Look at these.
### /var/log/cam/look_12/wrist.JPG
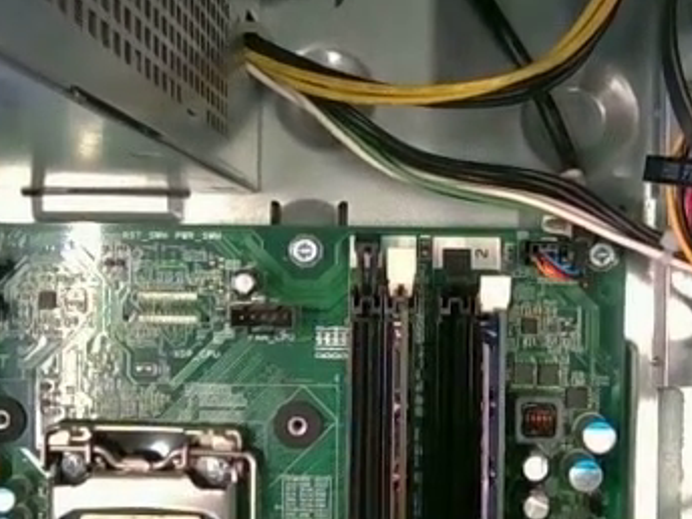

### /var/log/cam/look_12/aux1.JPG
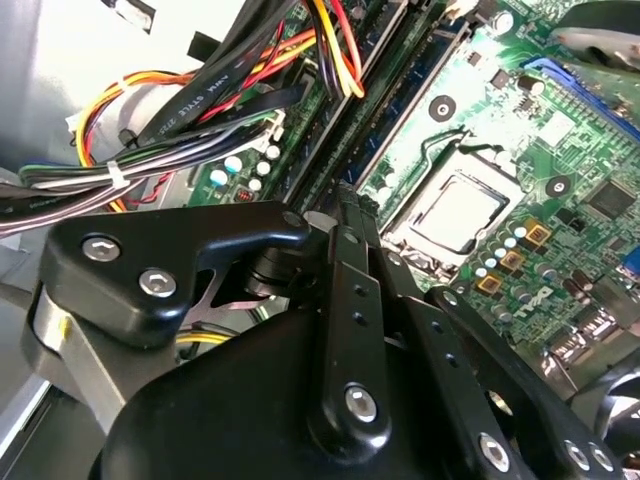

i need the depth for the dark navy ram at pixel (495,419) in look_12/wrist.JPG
0.176 m.
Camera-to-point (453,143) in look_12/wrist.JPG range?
The depth is 0.202 m.
